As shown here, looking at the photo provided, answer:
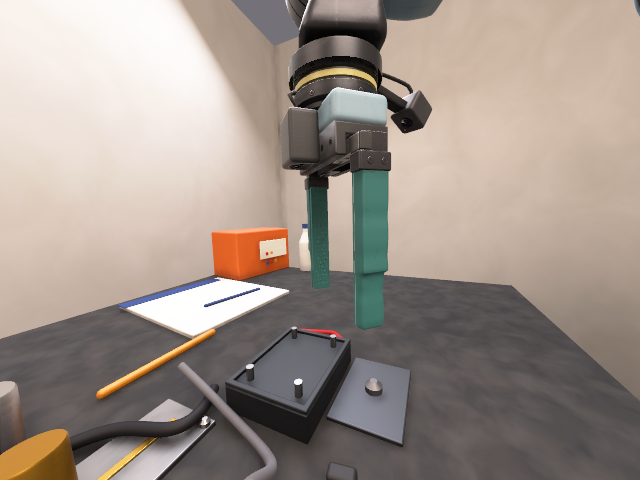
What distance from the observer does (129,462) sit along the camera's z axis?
0.24 metres

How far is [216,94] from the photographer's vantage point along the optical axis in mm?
1497

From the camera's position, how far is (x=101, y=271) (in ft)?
3.25

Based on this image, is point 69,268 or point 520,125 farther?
point 520,125

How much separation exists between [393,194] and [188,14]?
1.64 m

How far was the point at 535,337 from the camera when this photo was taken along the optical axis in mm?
461

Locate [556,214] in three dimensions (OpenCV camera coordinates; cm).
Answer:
(139.5, -15.0, 138.8)

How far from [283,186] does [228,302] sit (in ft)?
5.35

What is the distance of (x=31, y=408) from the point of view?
31.9cm

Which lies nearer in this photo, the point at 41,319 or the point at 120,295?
the point at 41,319

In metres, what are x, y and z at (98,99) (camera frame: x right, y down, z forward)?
(-0.911, -0.578, 0.968)

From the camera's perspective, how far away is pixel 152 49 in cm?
115.0

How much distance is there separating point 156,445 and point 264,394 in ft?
0.40

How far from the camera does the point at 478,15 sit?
143.5cm

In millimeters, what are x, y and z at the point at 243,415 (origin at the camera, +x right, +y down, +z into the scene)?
(-96, 220, 295)

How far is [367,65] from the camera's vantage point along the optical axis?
0.15 m

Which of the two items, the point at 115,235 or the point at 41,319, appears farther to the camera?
the point at 115,235

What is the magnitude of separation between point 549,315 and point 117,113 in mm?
2554

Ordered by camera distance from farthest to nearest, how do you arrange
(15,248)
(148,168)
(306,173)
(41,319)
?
(148,168), (41,319), (15,248), (306,173)

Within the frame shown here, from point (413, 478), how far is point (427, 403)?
102 mm

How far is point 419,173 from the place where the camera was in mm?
1668

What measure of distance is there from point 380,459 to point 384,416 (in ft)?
0.16

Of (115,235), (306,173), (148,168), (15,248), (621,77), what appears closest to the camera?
(306,173)
